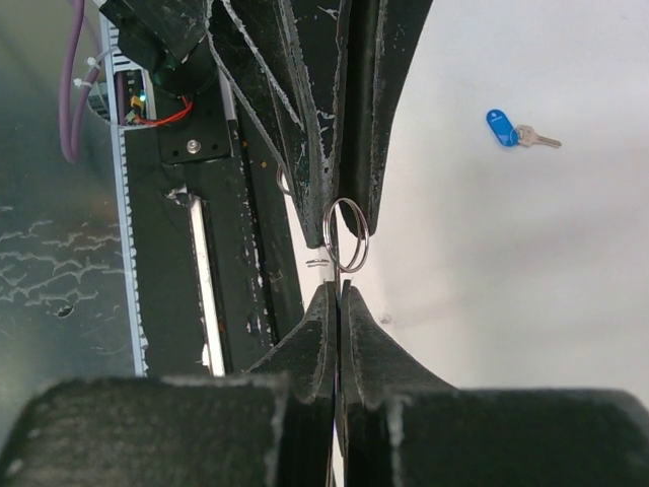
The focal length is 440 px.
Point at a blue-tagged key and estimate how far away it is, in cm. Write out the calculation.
Position in the image: (496, 119)
Edge pixels: (491, 109), (512, 145)
Span in the image = √((512 − 491)² + (145 − 109)²) = 42 px
Actual span ≈ 4.7 cm
Depth = focal length × actual span / span in the image = 440 × 4.7 / 42 = 49.2 cm
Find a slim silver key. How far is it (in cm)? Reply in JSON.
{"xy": [528, 137], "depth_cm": 48.9}
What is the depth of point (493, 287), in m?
0.449
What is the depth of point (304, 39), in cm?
10.3
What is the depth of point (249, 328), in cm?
42.1
